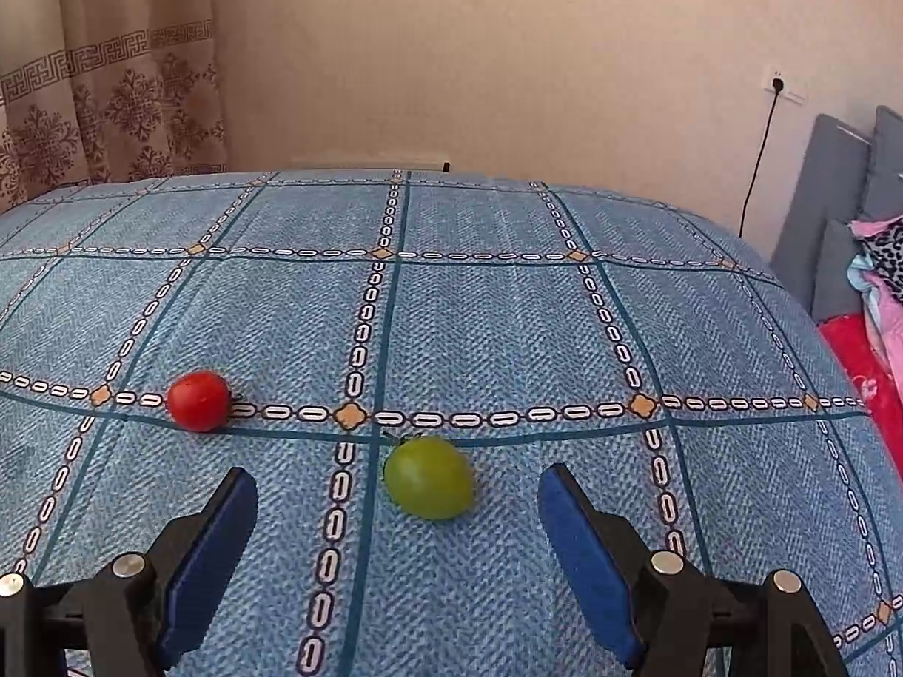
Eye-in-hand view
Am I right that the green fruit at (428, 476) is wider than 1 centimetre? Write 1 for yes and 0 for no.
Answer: 1
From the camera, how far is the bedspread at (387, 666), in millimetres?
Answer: Depth: 116 millimetres.
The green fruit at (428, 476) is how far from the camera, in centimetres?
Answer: That's 15 centimetres.
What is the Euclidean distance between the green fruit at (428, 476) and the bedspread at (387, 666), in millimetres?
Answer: Estimated: 65 millimetres.
